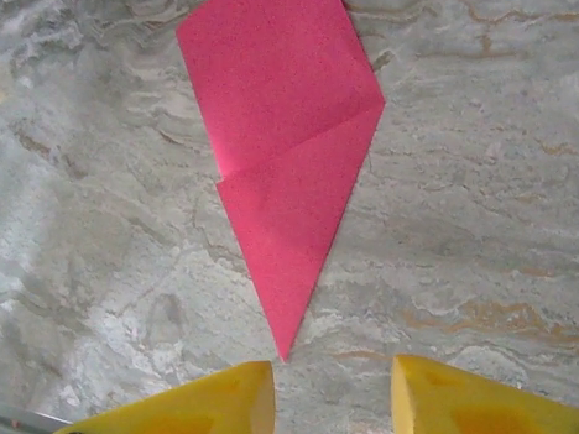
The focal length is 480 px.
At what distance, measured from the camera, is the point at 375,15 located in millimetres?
222

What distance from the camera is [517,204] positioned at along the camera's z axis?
7.07 inches

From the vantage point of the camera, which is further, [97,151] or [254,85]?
[97,151]

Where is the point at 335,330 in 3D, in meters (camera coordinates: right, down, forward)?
(0.022, 0.052, 0.222)

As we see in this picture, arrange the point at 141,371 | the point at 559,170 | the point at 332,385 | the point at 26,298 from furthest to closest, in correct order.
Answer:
the point at 26,298
the point at 141,371
the point at 332,385
the point at 559,170

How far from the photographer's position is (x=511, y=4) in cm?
18.6

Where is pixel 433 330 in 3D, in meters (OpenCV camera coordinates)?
(0.059, 0.047, 0.196)

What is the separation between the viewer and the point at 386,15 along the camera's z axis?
0.22 m

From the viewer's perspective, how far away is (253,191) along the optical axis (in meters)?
0.26

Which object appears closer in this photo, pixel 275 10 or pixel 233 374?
pixel 233 374

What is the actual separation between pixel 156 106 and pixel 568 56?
234mm

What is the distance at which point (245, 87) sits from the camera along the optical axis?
0.27m

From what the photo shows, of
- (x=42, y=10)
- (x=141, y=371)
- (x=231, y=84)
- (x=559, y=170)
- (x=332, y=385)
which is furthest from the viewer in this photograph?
(x=42, y=10)

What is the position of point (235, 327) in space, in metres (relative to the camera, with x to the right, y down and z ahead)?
(-0.028, 0.057, 0.257)

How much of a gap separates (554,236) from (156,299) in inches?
8.63

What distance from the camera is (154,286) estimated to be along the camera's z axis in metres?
0.30

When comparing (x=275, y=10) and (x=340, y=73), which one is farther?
(x=275, y=10)

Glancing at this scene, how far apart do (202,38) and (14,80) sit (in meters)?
0.22

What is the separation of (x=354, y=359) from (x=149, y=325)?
13.8 cm

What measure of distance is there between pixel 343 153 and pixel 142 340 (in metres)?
0.17

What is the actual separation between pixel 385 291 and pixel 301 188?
6.6cm

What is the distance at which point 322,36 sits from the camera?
238mm

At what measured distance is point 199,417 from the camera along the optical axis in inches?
2.90
